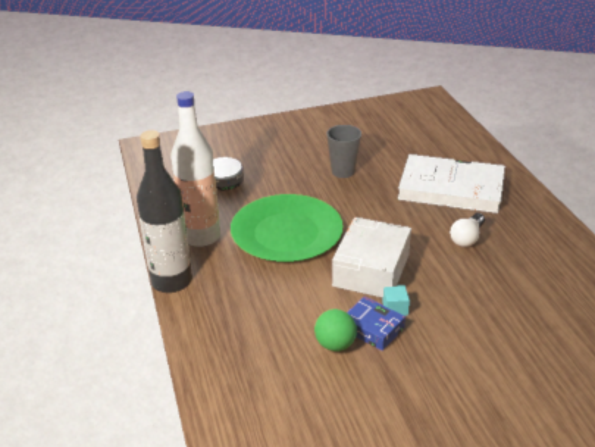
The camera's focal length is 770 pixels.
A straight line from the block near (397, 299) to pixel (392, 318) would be 0.04 m long.
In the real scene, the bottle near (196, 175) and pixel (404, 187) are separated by 0.44 m, point to point.
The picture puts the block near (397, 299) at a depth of 1.28 m.
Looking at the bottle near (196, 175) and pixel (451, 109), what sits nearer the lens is the bottle near (196, 175).
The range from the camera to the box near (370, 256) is 1.33 m.
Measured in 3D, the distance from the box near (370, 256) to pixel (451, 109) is 0.69 m.
